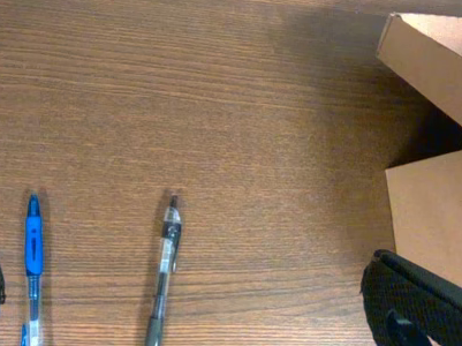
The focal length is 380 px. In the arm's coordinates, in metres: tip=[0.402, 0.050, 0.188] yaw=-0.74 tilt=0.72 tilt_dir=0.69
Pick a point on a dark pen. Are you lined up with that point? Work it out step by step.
Dark pen: at (173, 224)
Spot straight below the gripper: (154, 249)
Gap right in the picture ≈ 0.013 m
Gap up in the picture ≈ 0.019 m
Picture right, in the arm's axes = (cos(yaw), sin(yaw)) = (cos(-0.74), sin(-0.74)) = (0.738, -0.674)
Picture up, in the arm's axes = (-sin(yaw), cos(yaw)) = (0.674, 0.738)
Move = gap right × picture right + gap up × picture up = 0.013 × (0.738, -0.674) + 0.019 × (0.674, 0.738) = (0.022, 0.005) m
New position = tip + move = (0.402, 0.050) + (0.022, 0.005) = (0.424, 0.055) m
Length of the move = √(0.022² + 0.005²) = 0.023 m
Lined up (within 0.02 m)? 0.023 ≥ 0.02, so no
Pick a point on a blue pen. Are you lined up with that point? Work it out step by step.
Blue pen: at (35, 243)
Spot straight below the gripper: (154, 249)
Gap right in the picture ≈ -0.086 m
Gap up in the picture ≈ 0.004 m
Picture right, in the arm's axes = (cos(yaw), sin(yaw)) = (cos(-0.74), sin(-0.74)) = (0.738, -0.674)
Picture up, in the arm's axes = (-sin(yaw), cos(yaw)) = (0.674, 0.738)
Move = gap right × picture right + gap up × picture up = -0.086 × (0.738, -0.674) + 0.004 × (0.674, 0.738) = (-0.061, 0.061) m
New position = tip + move = (0.402, 0.050) + (-0.061, 0.061) = (0.341, 0.111) m
Length of the move = √((-0.061)² + 0.061²) = 0.086 m
Lined up (within 0.02 m)? 0.086 ≥ 0.02, so no
